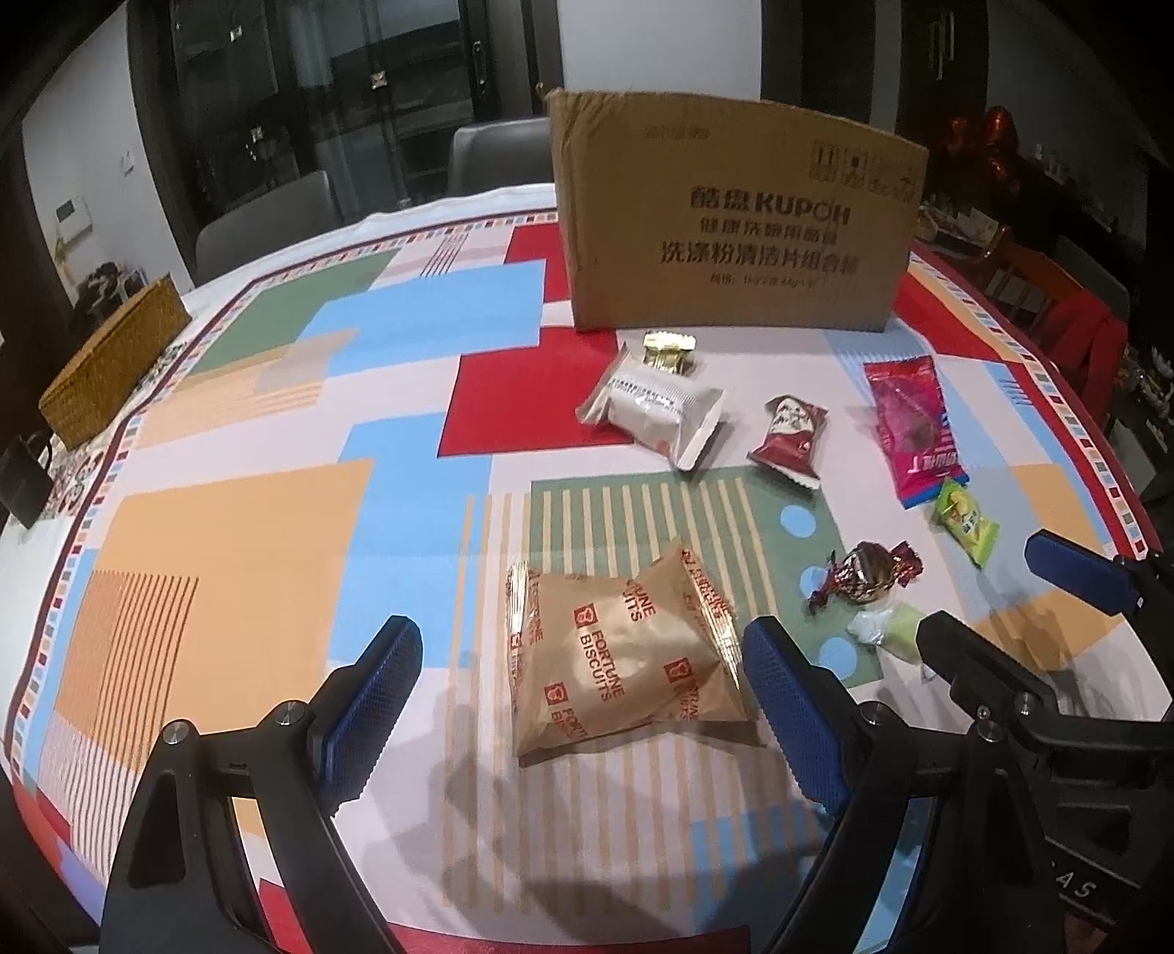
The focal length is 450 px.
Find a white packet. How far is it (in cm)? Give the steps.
Position in the image: (670, 412)
Endpoints: (599, 381), (711, 434)
Size in the image = √((711 - 599)² + (434 - 381)²) = 124 px
Actual size ≈ 5.7 cm
Depth = focal length · actual size / size in the image = 450 · 5.7 / 124 = 20.7 cm
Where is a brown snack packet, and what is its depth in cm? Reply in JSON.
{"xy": [605, 654], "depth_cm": 12.1}
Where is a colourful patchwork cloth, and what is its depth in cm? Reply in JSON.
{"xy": [356, 432], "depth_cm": 23.5}
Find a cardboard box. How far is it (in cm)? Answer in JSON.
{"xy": [698, 210], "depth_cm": 20.4}
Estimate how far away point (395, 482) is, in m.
0.209
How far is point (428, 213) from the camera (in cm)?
53.7
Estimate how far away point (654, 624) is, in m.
0.119
